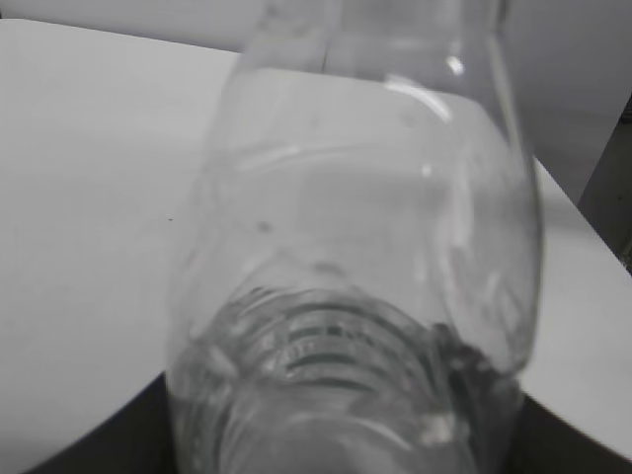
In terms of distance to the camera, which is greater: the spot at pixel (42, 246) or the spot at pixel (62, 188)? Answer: The spot at pixel (62, 188).
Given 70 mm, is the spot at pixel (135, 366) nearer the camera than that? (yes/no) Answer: No.
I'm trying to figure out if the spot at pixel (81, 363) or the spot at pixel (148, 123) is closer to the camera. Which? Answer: The spot at pixel (81, 363).
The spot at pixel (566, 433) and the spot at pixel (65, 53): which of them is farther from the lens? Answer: The spot at pixel (65, 53).
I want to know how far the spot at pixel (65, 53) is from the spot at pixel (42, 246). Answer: 292 mm.
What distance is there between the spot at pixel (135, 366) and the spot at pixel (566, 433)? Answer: 146 mm.
